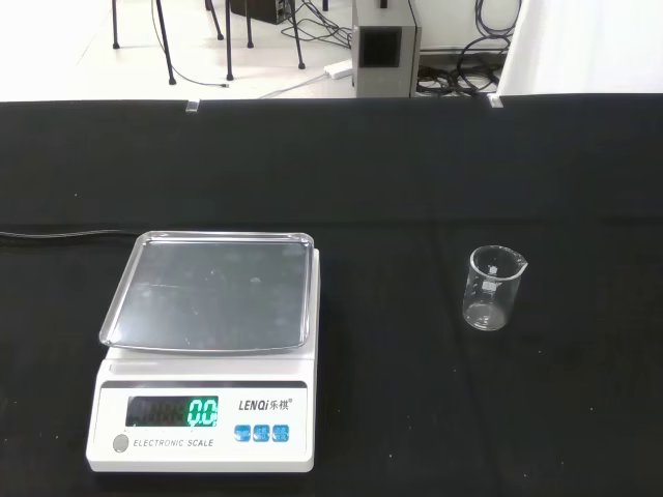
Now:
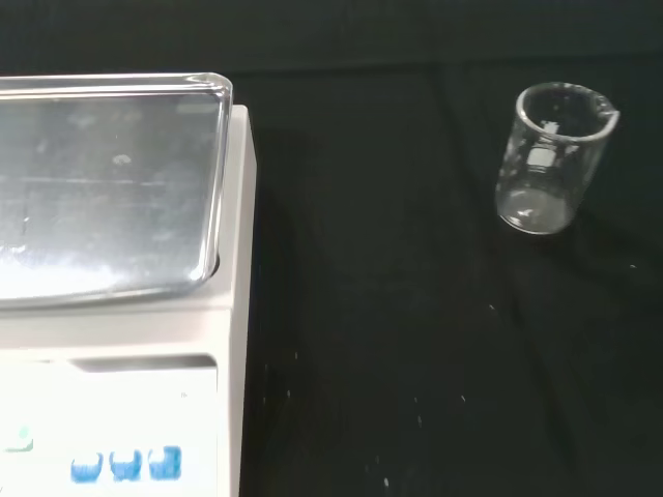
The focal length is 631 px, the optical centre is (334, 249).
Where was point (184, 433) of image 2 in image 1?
[290, 418]
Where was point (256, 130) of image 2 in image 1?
[322, 261]
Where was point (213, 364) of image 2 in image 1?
[305, 386]
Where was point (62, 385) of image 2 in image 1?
[231, 393]
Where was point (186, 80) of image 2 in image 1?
[288, 236]
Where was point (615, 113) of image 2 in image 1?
[526, 263]
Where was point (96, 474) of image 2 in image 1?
[247, 437]
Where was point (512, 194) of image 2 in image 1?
[472, 306]
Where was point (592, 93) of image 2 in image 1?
[513, 252]
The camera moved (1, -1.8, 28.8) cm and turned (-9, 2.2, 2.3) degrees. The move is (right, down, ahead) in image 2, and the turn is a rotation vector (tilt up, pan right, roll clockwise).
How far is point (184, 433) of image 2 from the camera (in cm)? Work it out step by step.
Same point in image 1: (290, 418)
Lens distortion: small
Corrected for the turn = (290, 418) rotated by (9, -2.2, -2.3) degrees = (272, 318)
Parallax in y = 318 - 433 = -115 px
Pixels from centre = 318 - 249 = 69 px
Depth = (focal length * move down - pixels from centre * move ahead) / parallax = (631 * (-1.8) - 69 * 28.8) / (-115) = (-1135.8 - 1987.2) / (-115) = -3123 / (-115) = 27.2 cm
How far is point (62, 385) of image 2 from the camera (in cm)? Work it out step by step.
Same point in image 1: (231, 393)
Lens distortion: small
Corrected for the turn = (231, 393) rotated by (9, -2.2, -2.3) degrees = (212, 297)
Parallax in x = 212 - 62 = 150 px
Pixels from centre = 212 - 334 = -122 px
Depth = (focal length * move right - pixels from centre * move ahead) / parallax = (631 * 1 - (-122) * 28.8) / 150 = (631 - (-3513.6)) / 150 = 4144.6 / 150 = 27.6 cm
